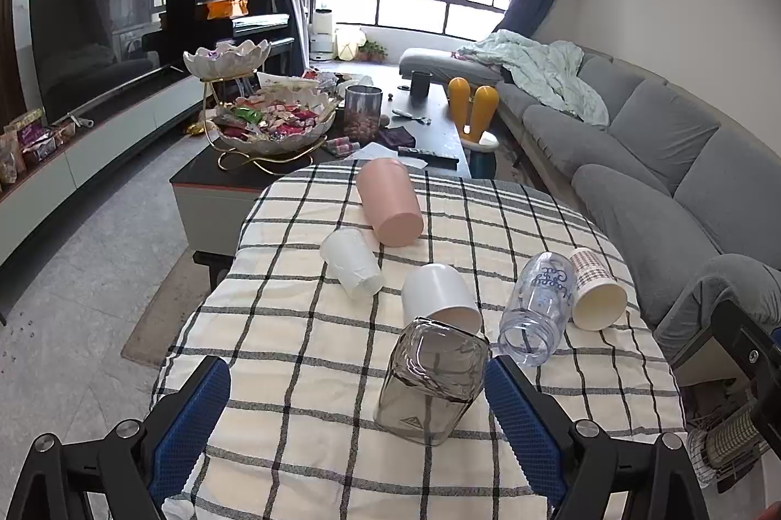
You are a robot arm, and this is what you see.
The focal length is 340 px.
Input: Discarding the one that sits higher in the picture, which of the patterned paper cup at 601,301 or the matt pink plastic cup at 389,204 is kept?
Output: the patterned paper cup
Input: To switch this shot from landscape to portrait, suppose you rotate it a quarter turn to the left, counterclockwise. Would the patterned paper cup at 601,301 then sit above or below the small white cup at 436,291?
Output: above
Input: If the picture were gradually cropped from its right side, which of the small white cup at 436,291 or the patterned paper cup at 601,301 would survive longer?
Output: the small white cup
